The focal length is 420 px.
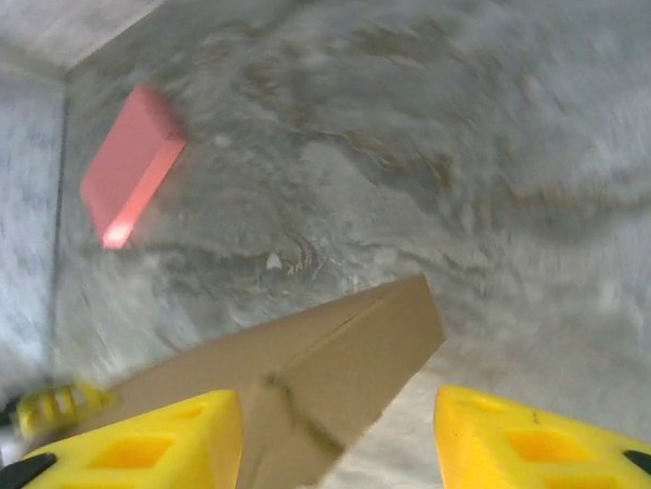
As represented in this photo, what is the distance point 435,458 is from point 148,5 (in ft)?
2.35

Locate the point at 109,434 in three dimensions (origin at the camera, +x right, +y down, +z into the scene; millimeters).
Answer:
(-37, 32, 72)

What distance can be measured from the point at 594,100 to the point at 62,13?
750mm

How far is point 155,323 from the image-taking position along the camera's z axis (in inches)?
22.37

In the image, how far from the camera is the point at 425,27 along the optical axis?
1.233 ft

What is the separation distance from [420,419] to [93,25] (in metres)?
0.76

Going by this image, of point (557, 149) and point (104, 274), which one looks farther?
point (104, 274)

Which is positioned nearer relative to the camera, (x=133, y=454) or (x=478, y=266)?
(x=133, y=454)

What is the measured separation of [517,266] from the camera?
31.0cm

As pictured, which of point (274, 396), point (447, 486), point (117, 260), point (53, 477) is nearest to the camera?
point (53, 477)

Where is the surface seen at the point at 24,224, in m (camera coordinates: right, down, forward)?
(-0.536, -0.035, 0.757)

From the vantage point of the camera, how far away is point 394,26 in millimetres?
395

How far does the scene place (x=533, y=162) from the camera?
31.1 cm

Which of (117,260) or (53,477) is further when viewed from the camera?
(117,260)

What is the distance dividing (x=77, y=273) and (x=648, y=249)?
772mm

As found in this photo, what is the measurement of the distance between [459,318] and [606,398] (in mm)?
108

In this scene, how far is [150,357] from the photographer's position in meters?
0.57

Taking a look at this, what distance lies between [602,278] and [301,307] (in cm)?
26.0

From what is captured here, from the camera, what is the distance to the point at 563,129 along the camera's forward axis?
0.987 feet

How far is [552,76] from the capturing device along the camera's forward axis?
0.31 m

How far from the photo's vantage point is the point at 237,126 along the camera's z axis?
51.1 centimetres

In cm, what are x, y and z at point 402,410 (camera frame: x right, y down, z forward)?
(6.4, 13.9, 35.1)

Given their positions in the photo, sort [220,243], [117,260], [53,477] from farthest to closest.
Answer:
[117,260] > [220,243] > [53,477]
